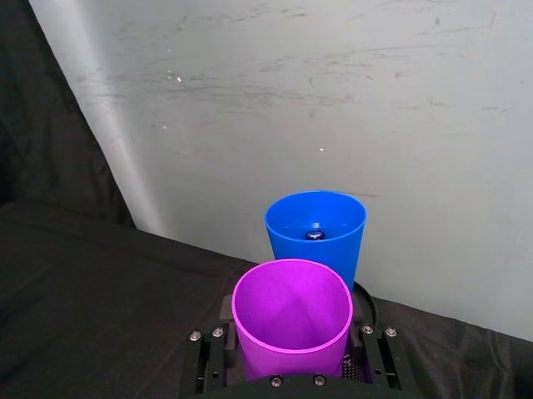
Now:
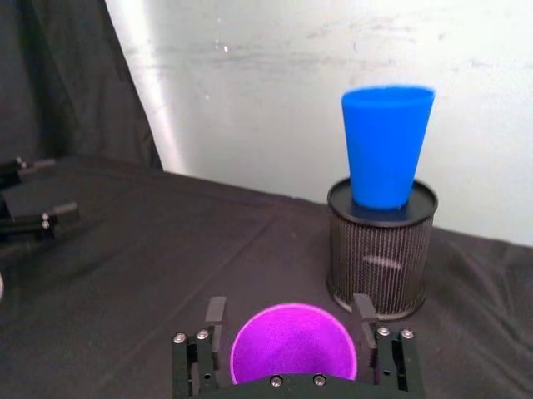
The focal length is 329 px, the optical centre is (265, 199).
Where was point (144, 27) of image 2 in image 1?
[92, 55]
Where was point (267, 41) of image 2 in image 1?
[221, 73]
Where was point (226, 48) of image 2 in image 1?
[179, 79]
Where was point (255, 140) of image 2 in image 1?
[217, 172]
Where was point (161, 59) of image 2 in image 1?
[114, 87]
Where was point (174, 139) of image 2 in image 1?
[135, 168]
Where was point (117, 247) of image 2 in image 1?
[49, 339]
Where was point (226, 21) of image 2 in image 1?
[176, 51]
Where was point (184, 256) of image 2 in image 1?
[122, 351]
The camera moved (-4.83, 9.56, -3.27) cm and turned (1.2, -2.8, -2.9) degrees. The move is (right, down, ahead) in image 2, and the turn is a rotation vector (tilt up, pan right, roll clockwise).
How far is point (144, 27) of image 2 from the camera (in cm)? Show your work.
In image 1: (92, 55)
Lens distortion: small
With the camera's turn undone = (92, 55) rotated by (-1.2, 2.8, 2.9) degrees = (120, 59)
Shift in y = 59 - 27 = 32 px
Pixels from centre = 59 - 199 = -140 px
Depth = (focal length · move down - pixels from centre · move ahead) / shift = (329 · 9.56 - (-140) · (-3.27)) / 32 = (3145.24 - 457.8) / 32 = 2687.44 / 32 = 84.0 cm
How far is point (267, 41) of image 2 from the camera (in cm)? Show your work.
In image 1: (221, 73)
Lens distortion: small
With the camera's turn undone = (221, 73) rotated by (-1.2, 2.8, 2.9) degrees = (244, 80)
Shift in y = 80 - 41 = 39 px
Pixels from centre = 80 - 199 = -119 px
Depth = (focal length · move down - pixels from centre · move ahead) / shift = (329 · 9.56 - (-119) · (-3.27)) / 39 = (3145.24 - 389.13) / 39 = 2756.11 / 39 = 70.7 cm
